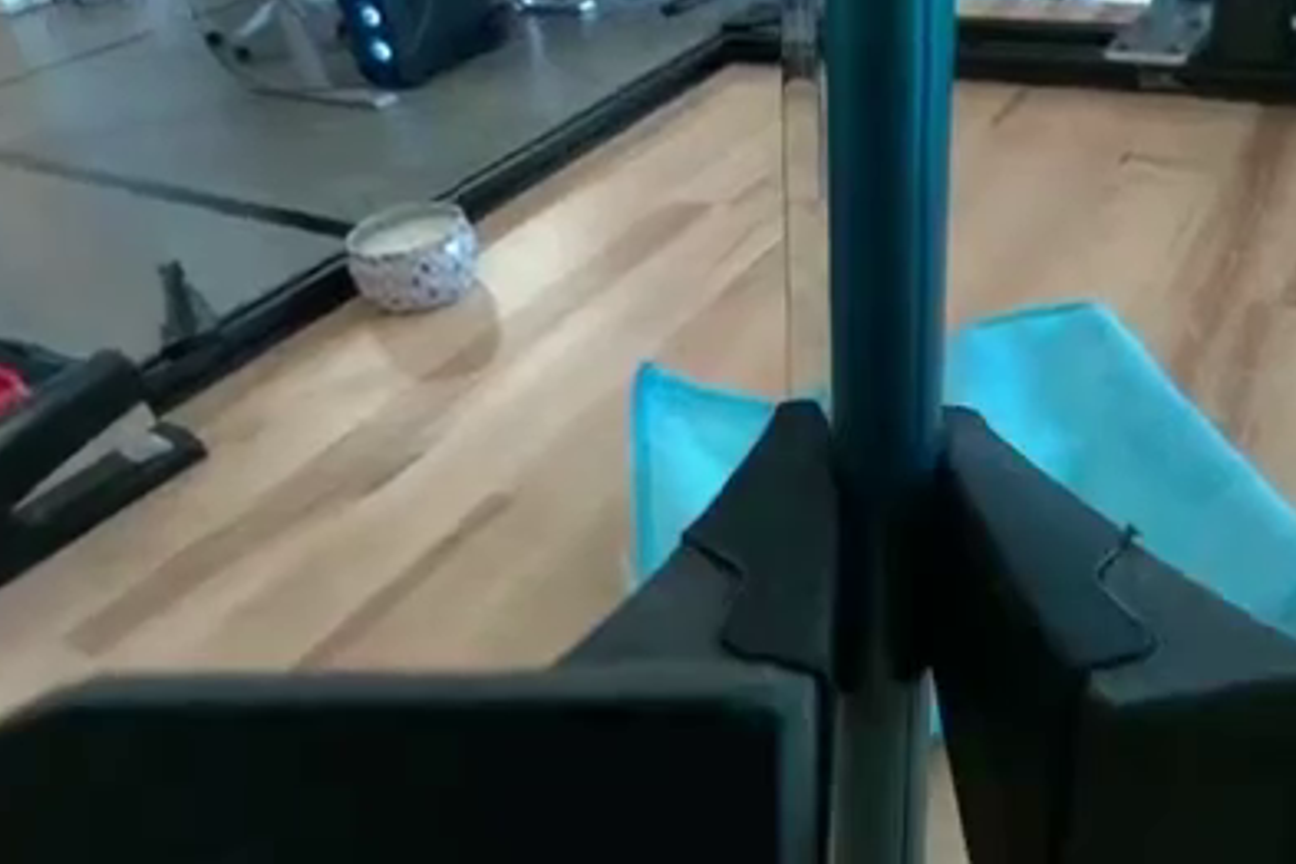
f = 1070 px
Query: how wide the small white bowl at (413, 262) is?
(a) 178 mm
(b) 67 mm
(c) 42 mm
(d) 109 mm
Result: (b)
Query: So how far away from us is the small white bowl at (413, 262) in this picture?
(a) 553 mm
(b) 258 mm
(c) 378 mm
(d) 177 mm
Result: (a)
